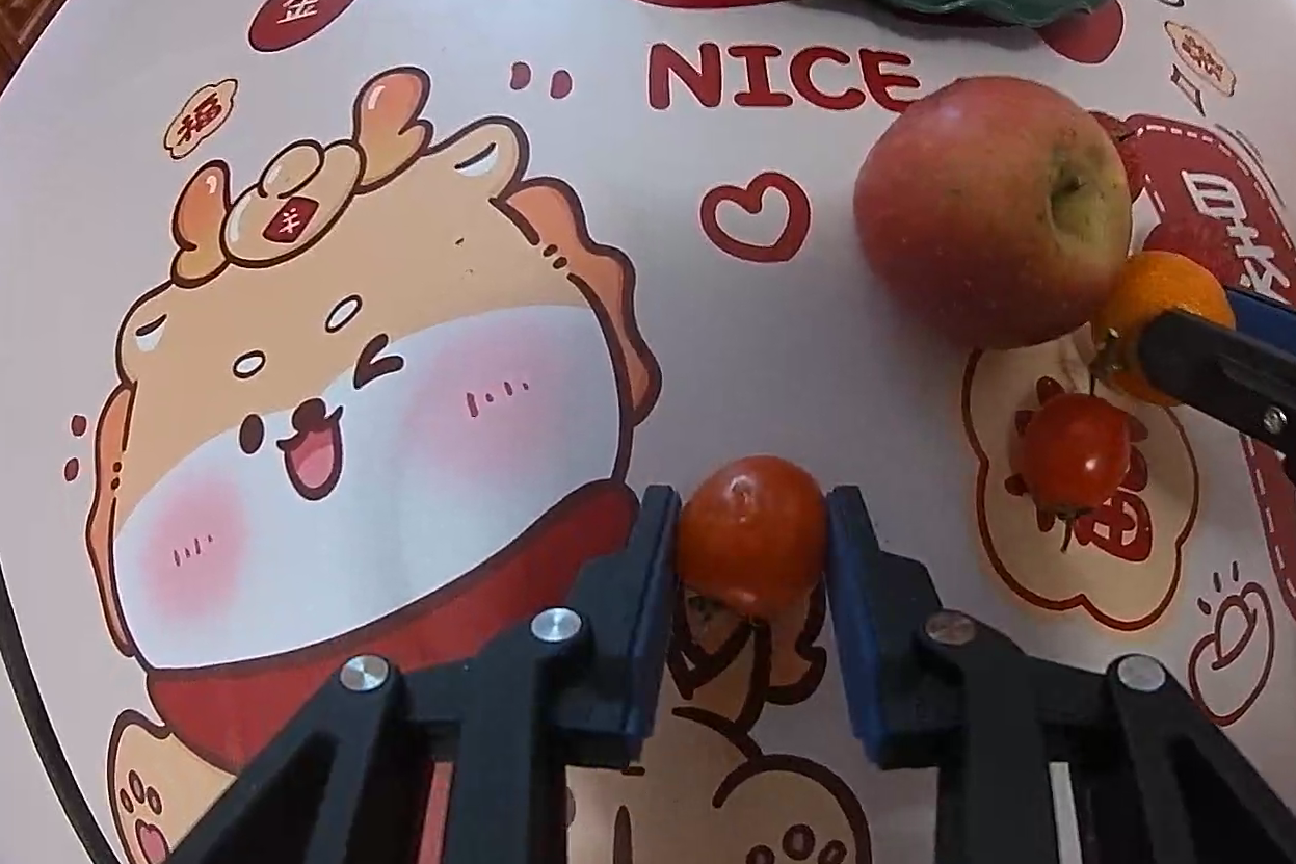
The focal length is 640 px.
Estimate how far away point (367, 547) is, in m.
0.12
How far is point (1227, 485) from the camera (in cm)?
14.7
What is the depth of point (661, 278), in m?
0.15
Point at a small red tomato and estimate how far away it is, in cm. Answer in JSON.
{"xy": [751, 537], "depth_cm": 10.6}
